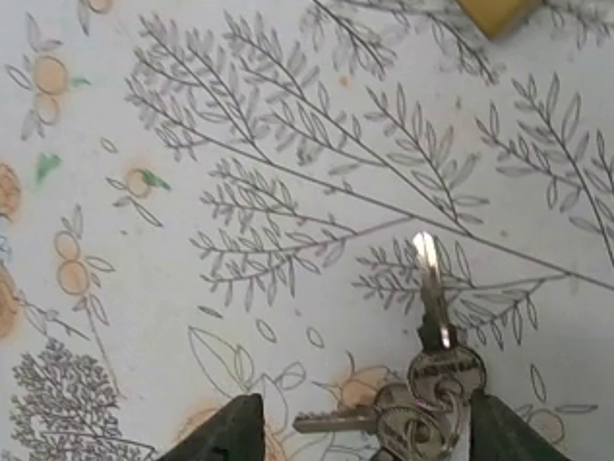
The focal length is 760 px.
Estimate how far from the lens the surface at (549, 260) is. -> 6.8 in
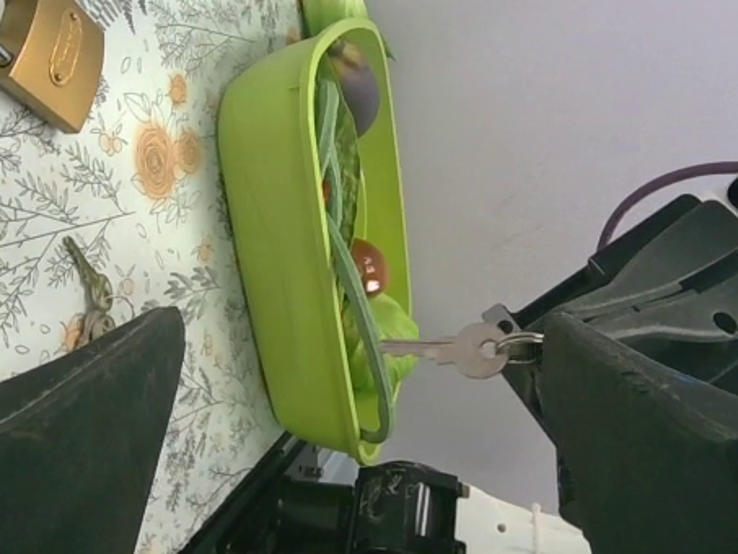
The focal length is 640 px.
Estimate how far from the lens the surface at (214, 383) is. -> 17.3 in
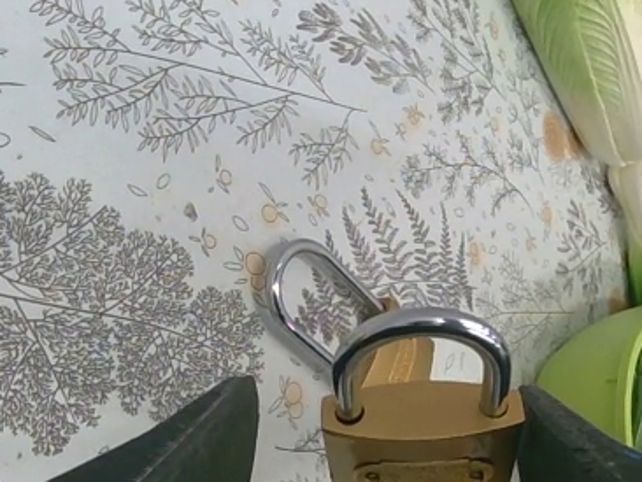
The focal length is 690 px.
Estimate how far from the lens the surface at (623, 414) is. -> 15.3 in
